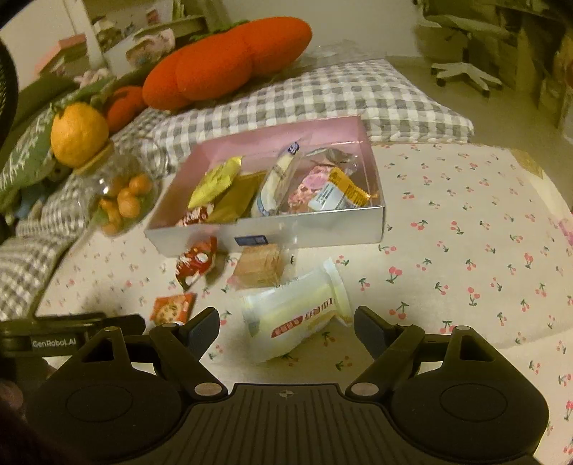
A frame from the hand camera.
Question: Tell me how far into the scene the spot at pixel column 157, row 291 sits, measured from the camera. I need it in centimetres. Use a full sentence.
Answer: The camera is separated from the spot at pixel column 157, row 291 by 27.1cm.

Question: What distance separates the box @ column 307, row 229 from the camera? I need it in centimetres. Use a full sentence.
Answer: From where the picture was taken, the box @ column 307, row 229 is about 23.7cm away.

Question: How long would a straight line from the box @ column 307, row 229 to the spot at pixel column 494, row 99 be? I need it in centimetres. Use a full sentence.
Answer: The 3D distance between the box @ column 307, row 229 and the spot at pixel column 494, row 99 comes to 180.1cm.

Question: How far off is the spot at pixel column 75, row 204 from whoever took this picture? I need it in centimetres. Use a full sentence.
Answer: In camera coordinates, the spot at pixel column 75, row 204 has a depth of 38.2cm.

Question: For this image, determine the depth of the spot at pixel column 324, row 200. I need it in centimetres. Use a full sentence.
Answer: The distance from the camera to the spot at pixel column 324, row 200 comes out to 24.2cm.

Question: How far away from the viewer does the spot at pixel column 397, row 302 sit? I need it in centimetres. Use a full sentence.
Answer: Looking through the camera, the spot at pixel column 397, row 302 is about 20.0cm away.

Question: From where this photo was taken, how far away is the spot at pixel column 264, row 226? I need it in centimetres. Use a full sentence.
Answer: Relative to the camera, the spot at pixel column 264, row 226 sits at a depth of 23.9cm.

